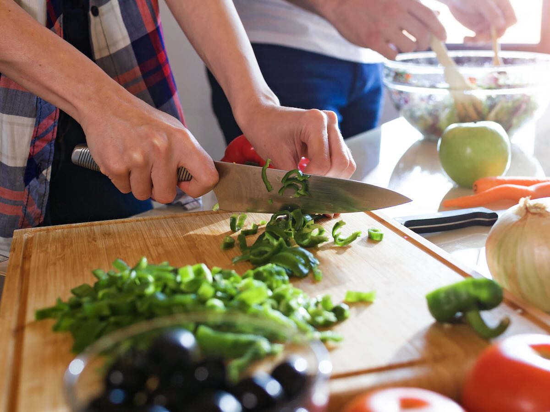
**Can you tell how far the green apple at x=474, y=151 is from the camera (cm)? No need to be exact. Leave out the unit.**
97

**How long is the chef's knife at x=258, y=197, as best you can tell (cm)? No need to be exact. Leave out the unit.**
32

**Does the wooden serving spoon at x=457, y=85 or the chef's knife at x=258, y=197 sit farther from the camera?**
wooden serving spoon

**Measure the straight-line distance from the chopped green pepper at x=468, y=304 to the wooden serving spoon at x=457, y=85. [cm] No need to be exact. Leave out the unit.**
49

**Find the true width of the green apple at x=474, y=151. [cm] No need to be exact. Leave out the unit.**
8

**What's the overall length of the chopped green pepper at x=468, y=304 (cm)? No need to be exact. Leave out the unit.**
6

